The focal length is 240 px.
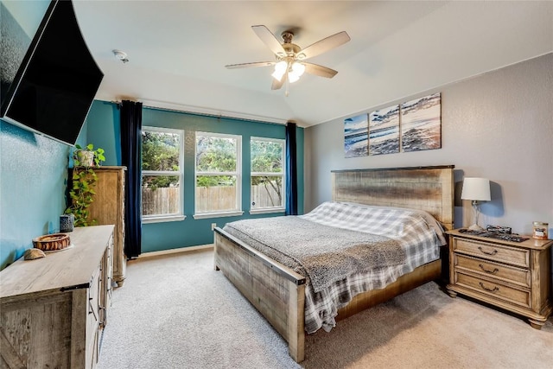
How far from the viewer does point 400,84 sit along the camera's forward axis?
3242mm

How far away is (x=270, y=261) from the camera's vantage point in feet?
6.44

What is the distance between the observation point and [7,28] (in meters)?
1.27

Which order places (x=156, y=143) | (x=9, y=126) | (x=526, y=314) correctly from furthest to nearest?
(x=156, y=143) > (x=526, y=314) > (x=9, y=126)

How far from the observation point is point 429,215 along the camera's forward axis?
2.93m

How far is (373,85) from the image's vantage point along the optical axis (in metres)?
3.44

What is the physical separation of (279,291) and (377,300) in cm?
96

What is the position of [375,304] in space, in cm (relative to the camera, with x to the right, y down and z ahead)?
(89, 108, 215)

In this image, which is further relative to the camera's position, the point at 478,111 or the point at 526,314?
the point at 478,111

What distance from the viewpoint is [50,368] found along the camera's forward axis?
1.02 m

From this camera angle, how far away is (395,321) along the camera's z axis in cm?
212

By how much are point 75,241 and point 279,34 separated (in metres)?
2.57

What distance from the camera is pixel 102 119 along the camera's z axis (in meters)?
3.57

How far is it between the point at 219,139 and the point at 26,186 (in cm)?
316

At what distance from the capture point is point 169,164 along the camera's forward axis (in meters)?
4.12

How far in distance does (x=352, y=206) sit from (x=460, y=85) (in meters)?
1.99

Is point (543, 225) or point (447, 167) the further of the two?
point (447, 167)

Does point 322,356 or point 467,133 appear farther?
point 467,133

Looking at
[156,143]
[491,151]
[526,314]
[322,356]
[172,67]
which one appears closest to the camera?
[322,356]

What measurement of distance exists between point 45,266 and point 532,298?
354 centimetres

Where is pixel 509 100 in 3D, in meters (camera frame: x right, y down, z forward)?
(2.45, -0.88, 2.52)

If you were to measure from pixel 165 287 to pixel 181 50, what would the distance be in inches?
109

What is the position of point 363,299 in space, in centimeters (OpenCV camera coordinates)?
(74, 98, 204)
